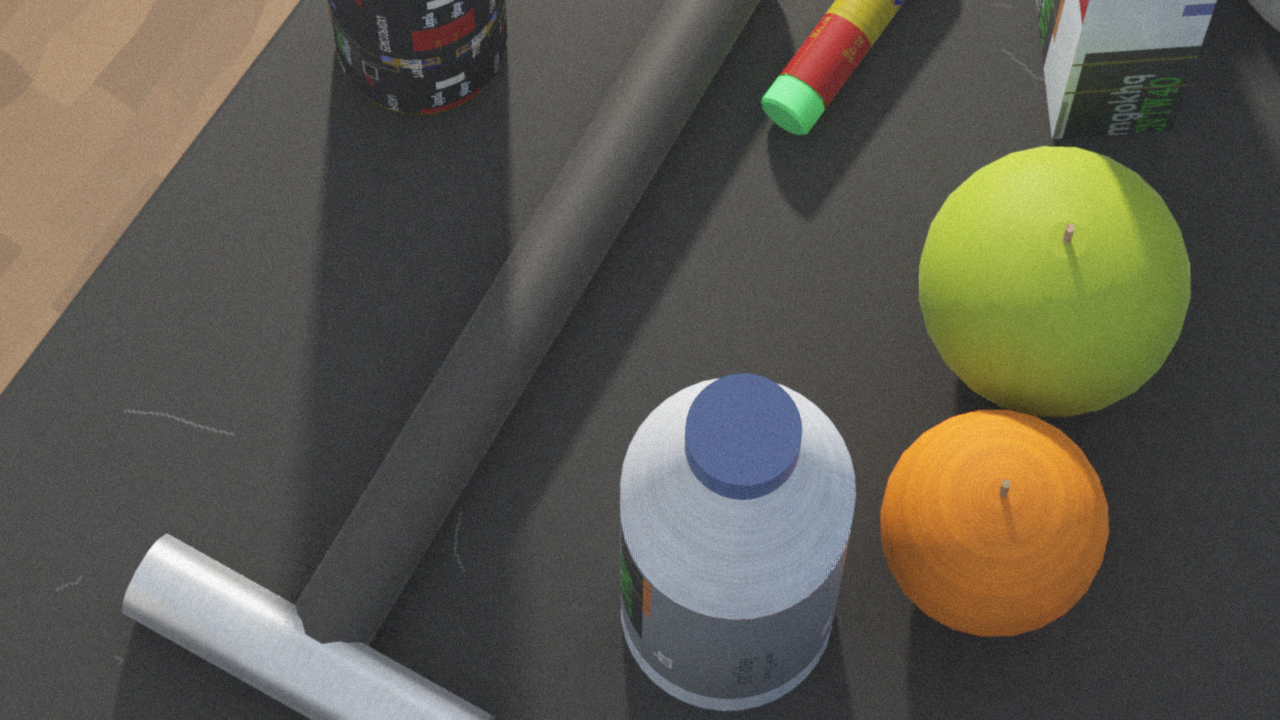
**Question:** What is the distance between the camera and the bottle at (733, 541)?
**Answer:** The depth is 1.10 metres.

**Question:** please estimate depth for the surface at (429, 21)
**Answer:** Looks like 1.22 metres.

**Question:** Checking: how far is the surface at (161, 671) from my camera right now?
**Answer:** 1.24 metres or so.

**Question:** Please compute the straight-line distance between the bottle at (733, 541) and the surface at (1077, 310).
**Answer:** It comes to 0.15 metres.

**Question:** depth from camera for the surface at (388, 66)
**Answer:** About 1.25 metres.

